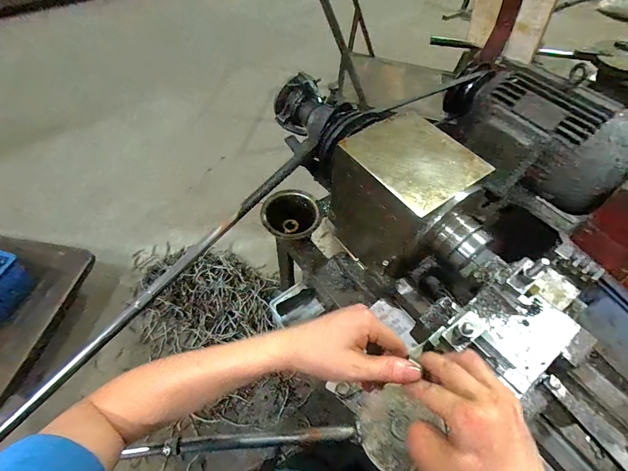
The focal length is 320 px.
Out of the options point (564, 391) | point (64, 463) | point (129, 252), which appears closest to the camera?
point (64, 463)

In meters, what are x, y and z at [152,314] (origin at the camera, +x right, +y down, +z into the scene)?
(-0.660, 0.323, 1.322)

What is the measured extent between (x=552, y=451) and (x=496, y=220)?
0.378m

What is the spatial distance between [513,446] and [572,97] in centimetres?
63.9

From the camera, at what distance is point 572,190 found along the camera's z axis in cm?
57.3

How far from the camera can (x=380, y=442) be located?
0.380m

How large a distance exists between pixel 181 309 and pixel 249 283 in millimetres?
301

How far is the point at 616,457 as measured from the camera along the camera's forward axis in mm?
388

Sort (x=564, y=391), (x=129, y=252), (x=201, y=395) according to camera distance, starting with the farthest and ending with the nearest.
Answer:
(x=129, y=252) > (x=564, y=391) > (x=201, y=395)

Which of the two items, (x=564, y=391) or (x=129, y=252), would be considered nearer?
(x=564, y=391)

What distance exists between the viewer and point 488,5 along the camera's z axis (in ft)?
2.601

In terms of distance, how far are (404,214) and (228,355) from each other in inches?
11.02

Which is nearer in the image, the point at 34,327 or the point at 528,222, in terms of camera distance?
the point at 528,222

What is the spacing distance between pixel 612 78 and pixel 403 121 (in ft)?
3.324

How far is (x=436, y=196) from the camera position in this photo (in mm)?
424

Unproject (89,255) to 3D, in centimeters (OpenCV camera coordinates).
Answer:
(-86.6, 7.5, 124.5)

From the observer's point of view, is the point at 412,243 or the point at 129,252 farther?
the point at 129,252

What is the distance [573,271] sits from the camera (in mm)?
514

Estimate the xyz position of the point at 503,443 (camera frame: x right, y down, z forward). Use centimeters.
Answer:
(12.5, 13.6, 21.2)

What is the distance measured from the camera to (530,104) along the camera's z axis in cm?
60.0

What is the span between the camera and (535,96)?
597mm

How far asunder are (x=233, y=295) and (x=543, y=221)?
1050 mm

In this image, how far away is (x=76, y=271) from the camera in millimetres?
1246
